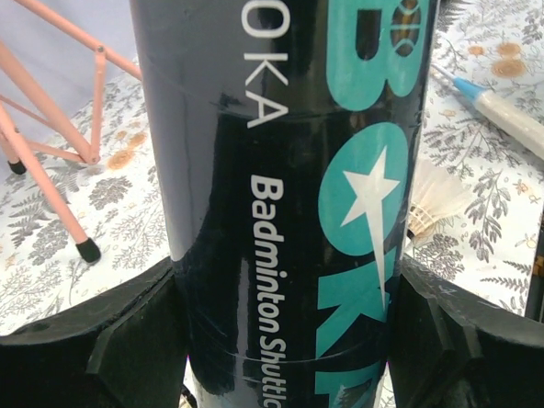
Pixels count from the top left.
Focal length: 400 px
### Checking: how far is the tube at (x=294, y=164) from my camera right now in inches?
2.9 inches

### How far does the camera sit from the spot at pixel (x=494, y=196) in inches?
14.5 inches

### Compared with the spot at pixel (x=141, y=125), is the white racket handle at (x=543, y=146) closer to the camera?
Yes

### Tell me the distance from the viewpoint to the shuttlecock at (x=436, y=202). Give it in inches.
15.1 inches

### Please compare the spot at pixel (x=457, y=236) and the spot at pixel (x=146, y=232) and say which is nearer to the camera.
The spot at pixel (x=457, y=236)

